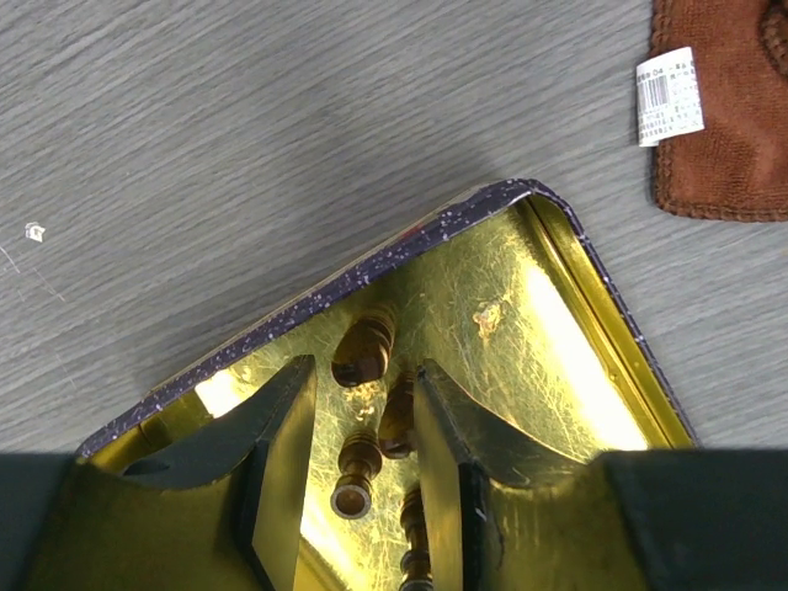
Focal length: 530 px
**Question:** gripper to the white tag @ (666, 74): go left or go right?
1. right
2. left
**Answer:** 1.

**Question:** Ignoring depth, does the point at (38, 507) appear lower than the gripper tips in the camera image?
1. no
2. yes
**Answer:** 2.

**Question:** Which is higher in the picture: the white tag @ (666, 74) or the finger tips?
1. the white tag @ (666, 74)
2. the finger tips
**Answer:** 1.

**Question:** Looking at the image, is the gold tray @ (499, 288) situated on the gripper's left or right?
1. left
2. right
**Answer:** 2.

